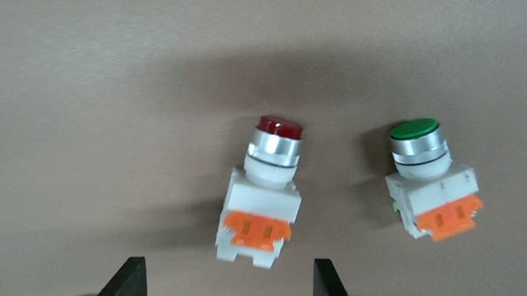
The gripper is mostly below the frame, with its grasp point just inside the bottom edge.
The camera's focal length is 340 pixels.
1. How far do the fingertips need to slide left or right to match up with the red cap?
right 0.9 inches
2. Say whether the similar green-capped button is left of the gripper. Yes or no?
no
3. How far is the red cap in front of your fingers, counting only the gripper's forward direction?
1.1 inches
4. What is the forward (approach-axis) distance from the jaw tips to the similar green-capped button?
1.2 inches
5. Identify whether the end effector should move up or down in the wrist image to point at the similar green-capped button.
up
